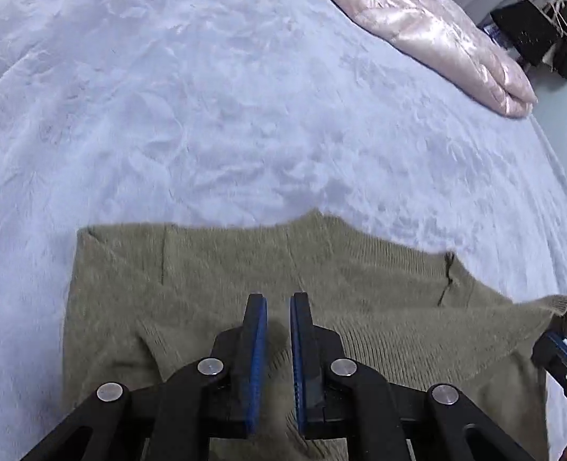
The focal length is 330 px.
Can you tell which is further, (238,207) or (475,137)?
(475,137)

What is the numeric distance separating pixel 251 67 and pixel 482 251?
0.29 metres

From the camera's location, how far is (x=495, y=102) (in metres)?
0.51

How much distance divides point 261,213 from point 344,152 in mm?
100

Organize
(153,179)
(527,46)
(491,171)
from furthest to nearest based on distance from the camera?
1. (527,46)
2. (491,171)
3. (153,179)

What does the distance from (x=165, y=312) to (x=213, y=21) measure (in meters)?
0.27

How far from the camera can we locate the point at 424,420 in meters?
0.06

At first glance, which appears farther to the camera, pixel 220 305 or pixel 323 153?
pixel 323 153

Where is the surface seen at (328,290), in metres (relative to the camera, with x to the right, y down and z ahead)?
(0.028, 0.037, 0.201)

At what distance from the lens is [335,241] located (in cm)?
21.5

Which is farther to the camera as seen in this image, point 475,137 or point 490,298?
point 475,137

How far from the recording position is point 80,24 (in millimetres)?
188

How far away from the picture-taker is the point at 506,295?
29.2 cm

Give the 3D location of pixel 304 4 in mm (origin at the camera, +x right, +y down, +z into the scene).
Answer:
(31, -313, 375)

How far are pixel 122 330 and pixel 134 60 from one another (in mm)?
197

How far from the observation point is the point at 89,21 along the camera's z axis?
19.4 cm

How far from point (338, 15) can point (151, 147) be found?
0.39 m

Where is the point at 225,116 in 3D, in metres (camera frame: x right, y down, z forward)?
(-0.042, -0.083, 0.225)

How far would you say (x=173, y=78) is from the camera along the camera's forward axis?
218 mm

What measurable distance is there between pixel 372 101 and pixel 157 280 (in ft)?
0.91

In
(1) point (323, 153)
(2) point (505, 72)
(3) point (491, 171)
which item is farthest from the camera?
(2) point (505, 72)

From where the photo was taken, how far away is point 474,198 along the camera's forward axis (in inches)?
12.82

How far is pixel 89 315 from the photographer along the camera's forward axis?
0.422ft
